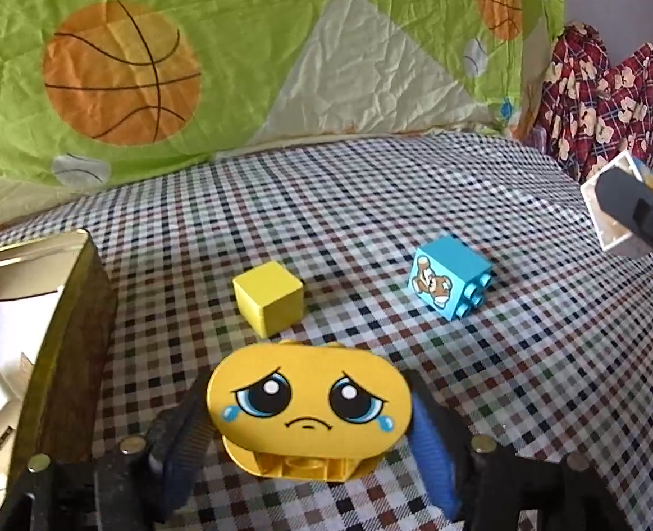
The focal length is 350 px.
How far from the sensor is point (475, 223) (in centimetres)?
29.1

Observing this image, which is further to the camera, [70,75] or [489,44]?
[489,44]

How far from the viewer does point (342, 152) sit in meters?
0.40

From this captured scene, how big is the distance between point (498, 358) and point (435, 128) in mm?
403

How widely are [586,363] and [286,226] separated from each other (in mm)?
243

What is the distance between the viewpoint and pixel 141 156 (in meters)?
0.31

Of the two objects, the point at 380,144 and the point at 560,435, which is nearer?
the point at 560,435

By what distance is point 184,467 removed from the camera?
0.234 ft

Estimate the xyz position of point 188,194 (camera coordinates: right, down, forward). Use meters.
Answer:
(-0.133, -0.070, 0.309)

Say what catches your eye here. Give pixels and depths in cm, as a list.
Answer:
- tin (77, 321): 13.6 cm
- yellow cube (269, 303): 17.0 cm
- blue brick (450, 276): 18.5 cm
- checked cloth (515, 355): 17.6 cm
- sad-face block (310, 403): 9.2 cm

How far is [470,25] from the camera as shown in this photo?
39.2 centimetres

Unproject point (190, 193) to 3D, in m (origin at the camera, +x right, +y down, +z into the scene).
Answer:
(-0.132, -0.072, 0.311)

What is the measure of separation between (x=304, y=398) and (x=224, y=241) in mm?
184

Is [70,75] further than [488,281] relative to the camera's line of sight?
Yes

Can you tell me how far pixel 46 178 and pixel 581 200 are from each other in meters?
0.66

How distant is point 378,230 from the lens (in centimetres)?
26.9

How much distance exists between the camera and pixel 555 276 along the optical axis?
237 millimetres

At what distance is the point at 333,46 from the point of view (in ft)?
1.10
